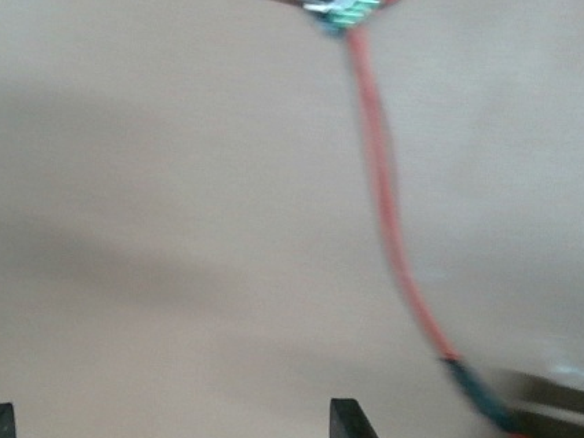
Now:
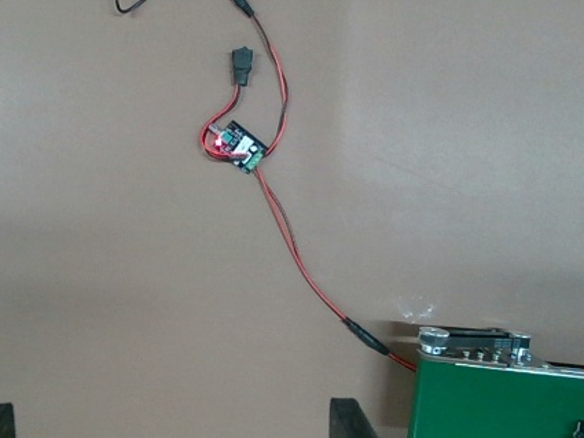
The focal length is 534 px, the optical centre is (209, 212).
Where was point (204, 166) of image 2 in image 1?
[245, 3]
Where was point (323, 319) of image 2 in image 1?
[409, 349]
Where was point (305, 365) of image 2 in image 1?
hidden
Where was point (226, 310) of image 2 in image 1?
[231, 303]
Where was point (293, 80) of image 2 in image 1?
out of view
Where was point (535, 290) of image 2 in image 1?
out of view
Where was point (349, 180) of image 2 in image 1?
[532, 93]
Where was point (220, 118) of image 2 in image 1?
out of view
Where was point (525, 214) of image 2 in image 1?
out of view
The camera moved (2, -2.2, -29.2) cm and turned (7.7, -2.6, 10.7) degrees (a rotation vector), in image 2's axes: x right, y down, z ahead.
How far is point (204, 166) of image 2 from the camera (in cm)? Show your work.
Match in image 1: (245, 3)
Lens distortion: small
With the camera's turn undone = (245, 3) rotated by (-7.7, 2.6, -10.7) degrees = (236, 76)
Shift in y = 76 - 166 = -90 px
Pixels from centre = 76 - 212 = -136 px
Depth = (focal length * move down - pixels from centre * move ahead) / shift = (534 * (-2.2) - (-136) * (-29.2)) / (-90) = (-1174.8 - 3971.2) / (-90) = -5146 / (-90) = 57.2 cm
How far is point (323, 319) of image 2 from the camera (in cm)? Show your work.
Match in image 1: (409, 349)
Lens distortion: small
With the camera's turn undone = (409, 349) rotated by (-7.7, 2.6, -10.7) degrees = (476, 387)
Shift in x = 476 - 323 = 153 px
Pixels from centre = 476 - 209 = 267 px
Depth = (focal length * move right - pixels from centre * move ahead) / shift = (534 * 2 - 267 * (-29.2)) / 153 = (1068 - (-7796.4)) / 153 = 8864.4 / 153 = 57.9 cm
